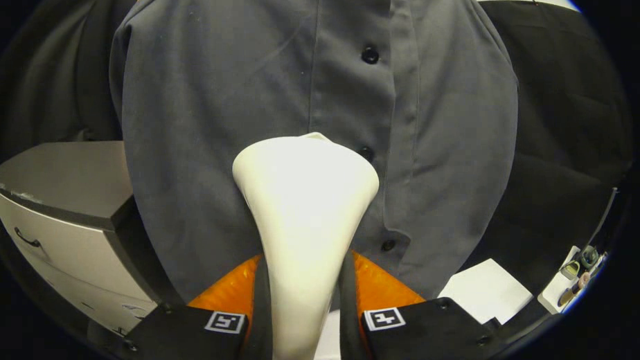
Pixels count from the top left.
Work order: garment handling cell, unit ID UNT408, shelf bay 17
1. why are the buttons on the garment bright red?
They aren't red, the buttons on the grey garment are dark, close to black.
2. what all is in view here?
A grey buttoned garment, a smooth cream-coloured object in the gripper, orange and black gripper fingers with square markers, a small cabinet-like box, and a white sheet or card on the right.
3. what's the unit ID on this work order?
UNT408
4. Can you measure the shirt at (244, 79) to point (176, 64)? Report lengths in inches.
2.3
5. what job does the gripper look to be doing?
Handling a cream-coloured object over a grey garment
